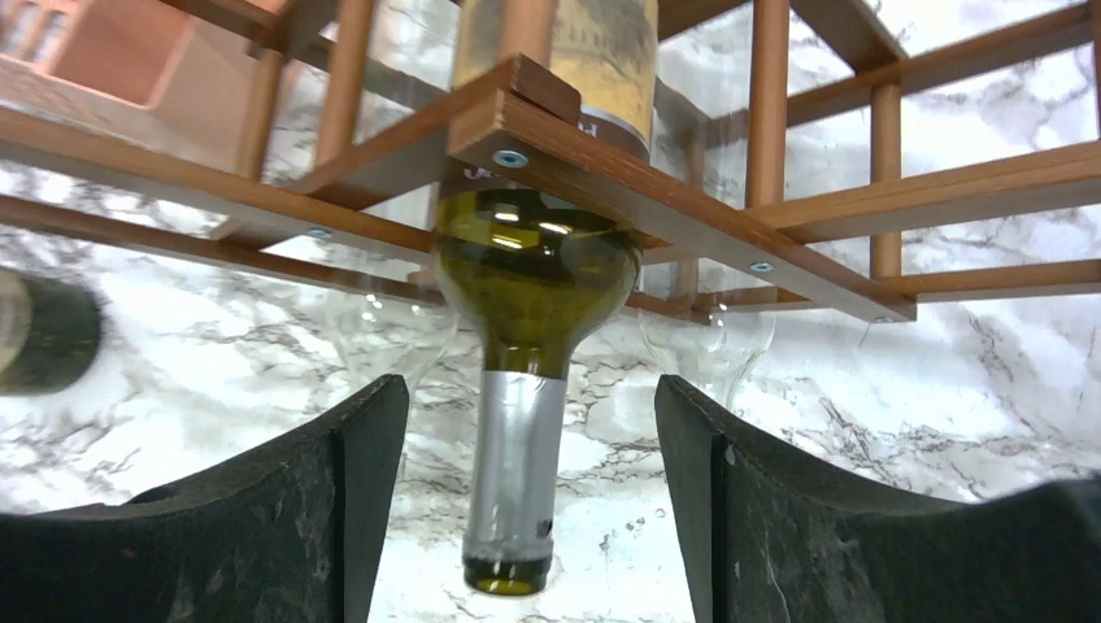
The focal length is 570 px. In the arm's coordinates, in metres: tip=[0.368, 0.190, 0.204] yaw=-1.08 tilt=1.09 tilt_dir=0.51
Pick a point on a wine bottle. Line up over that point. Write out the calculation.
Wine bottle: pixel (51, 325)
Where the gripper would land: (541, 395)
Error right in the image ≈ -0.287 m
Error up in the image ≈ 0.050 m
Image right, in the arm's axes = (cos(yaw), sin(yaw)) = (cos(-1.08), sin(-1.08)) = (0.471, -0.882)
Image up, in the arm's axes = (-sin(yaw), cos(yaw)) = (0.882, 0.471)
Move = error right × image right + error up × image up = -0.287 × (0.471, -0.882) + 0.050 × (0.882, 0.471) = (-0.091, 0.277) m
New position = tip + move = (0.368, 0.190) + (-0.091, 0.277) = (0.277, 0.467) m
Distance to move = √((-0.091)² + 0.277²) = 0.292 m
Lined up before the move (within 0.02 m)? 0.292 ≥ 0.02, so no
